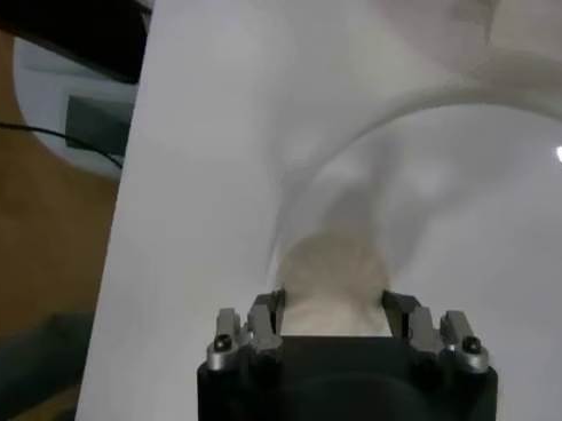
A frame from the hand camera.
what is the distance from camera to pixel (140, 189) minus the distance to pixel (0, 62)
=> -943 millimetres
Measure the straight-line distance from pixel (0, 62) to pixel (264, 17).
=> 1332 millimetres
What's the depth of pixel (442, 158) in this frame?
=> 278 millimetres
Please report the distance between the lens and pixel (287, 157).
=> 316 millimetres
